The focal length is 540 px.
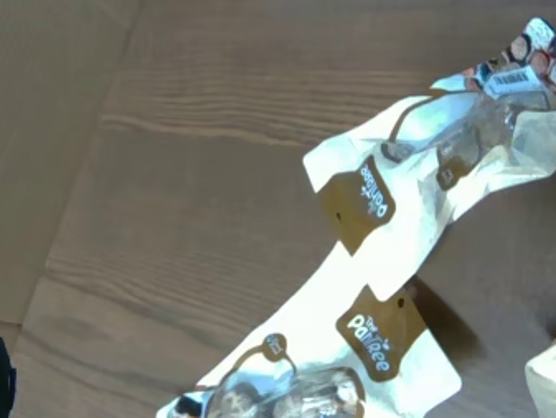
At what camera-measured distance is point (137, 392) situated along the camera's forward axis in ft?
1.667

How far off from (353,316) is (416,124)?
165mm

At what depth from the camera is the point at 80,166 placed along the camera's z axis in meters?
0.642

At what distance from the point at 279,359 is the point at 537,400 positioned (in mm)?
196

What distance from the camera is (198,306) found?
0.504 m

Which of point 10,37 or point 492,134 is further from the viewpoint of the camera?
point 10,37

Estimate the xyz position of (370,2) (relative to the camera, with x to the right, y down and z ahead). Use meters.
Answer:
(0.091, -0.203, 0.519)

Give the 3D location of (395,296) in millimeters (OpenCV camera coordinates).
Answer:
(87, 64, 405)

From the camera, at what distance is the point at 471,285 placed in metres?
0.401

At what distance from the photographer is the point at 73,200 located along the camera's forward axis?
2.066 feet

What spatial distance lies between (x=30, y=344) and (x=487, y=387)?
471 millimetres

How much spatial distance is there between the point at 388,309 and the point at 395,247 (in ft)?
0.160

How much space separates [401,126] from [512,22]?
127mm

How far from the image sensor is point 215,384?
467 millimetres

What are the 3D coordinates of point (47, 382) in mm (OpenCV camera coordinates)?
(-243, 182, 565)

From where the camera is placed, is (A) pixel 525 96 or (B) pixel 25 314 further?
(B) pixel 25 314

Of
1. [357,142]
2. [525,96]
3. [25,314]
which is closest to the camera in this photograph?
[525,96]

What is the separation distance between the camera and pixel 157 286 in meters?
0.534

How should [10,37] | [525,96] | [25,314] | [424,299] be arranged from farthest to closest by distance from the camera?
[25,314] → [10,37] → [424,299] → [525,96]

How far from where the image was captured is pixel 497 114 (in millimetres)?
378

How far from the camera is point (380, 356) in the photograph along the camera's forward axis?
40.3 cm

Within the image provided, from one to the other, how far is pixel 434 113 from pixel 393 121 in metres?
0.036
